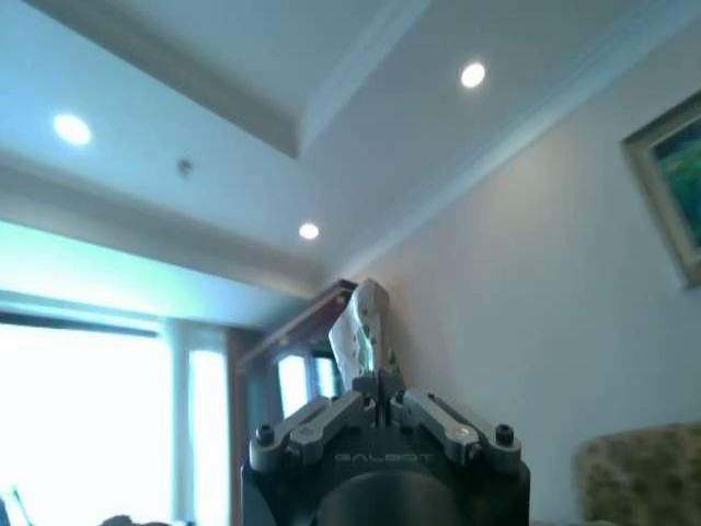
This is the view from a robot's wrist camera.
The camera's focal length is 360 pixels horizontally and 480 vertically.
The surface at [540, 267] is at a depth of 1727 millimetres.
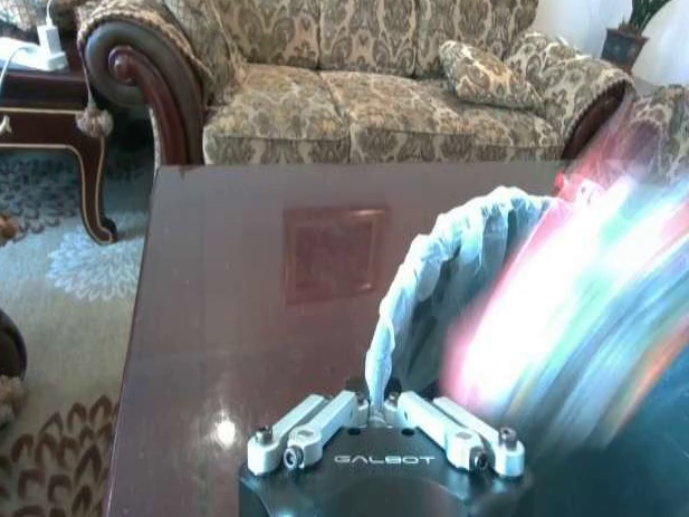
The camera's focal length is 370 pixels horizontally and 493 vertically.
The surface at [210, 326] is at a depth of 571 millimetres.
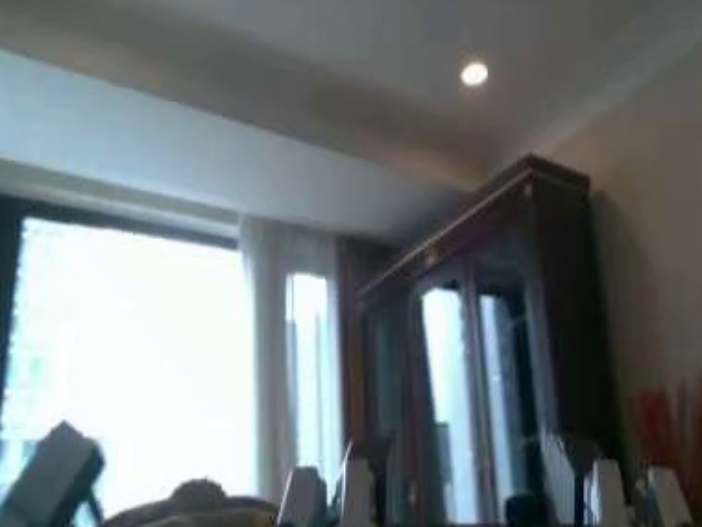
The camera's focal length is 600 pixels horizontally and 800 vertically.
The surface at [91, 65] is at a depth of 2098 millimetres.
